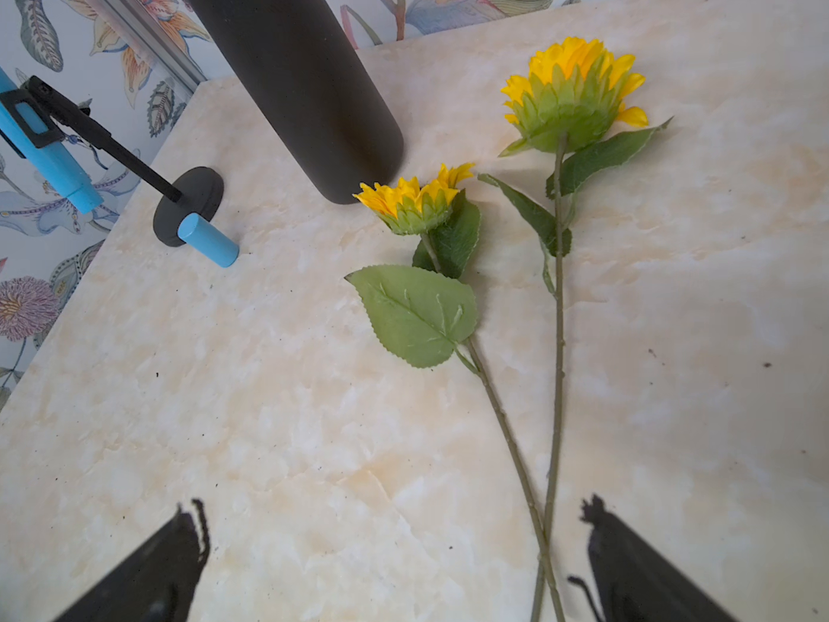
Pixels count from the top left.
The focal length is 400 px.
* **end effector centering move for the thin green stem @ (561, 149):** 11.9 cm to the right, then 6.1 cm up
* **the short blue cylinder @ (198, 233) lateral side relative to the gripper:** left
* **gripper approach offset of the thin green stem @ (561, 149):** 24.3 cm
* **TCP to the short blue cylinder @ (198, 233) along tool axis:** 33.6 cm
